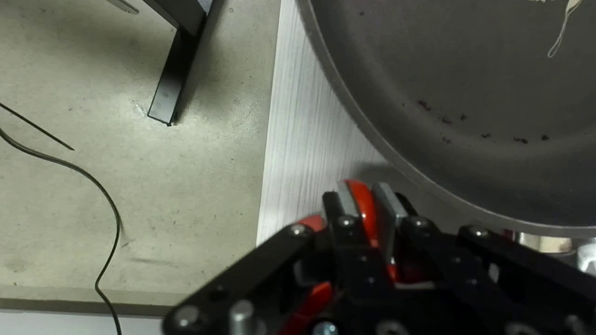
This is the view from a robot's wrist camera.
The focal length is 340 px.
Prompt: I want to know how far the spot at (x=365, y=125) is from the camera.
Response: 14.8cm.

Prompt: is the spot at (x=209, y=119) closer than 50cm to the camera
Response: No.

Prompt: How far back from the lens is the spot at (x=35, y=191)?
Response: 107.2cm.

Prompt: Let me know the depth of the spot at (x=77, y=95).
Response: 103.9cm.

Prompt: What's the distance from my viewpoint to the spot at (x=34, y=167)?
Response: 105.9cm.

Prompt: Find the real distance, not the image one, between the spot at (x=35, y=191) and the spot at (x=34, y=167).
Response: 7.9cm.

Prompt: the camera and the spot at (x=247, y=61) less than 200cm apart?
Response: Yes.

